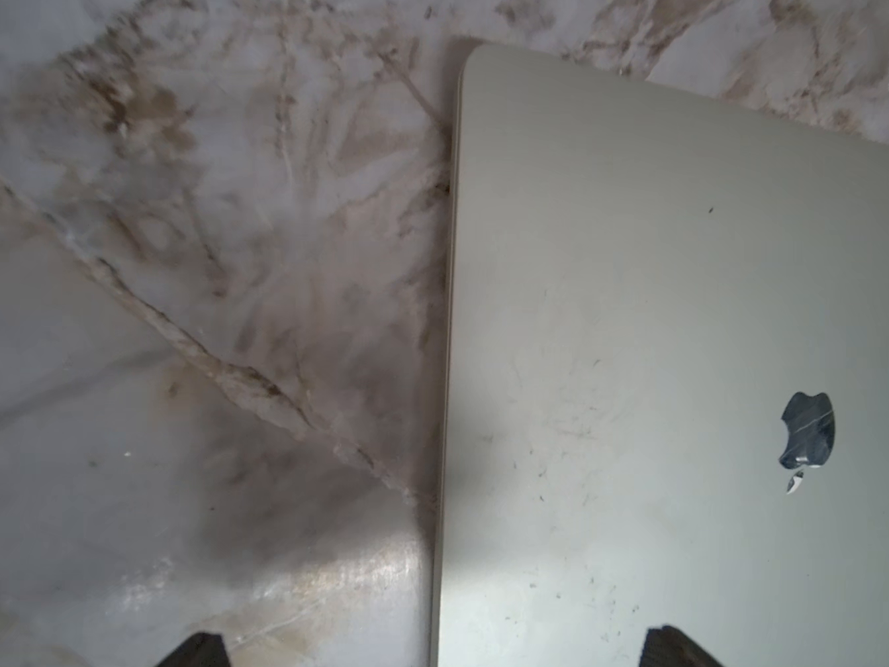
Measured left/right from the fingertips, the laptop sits 4 inches right.
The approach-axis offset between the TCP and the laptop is 4 inches.
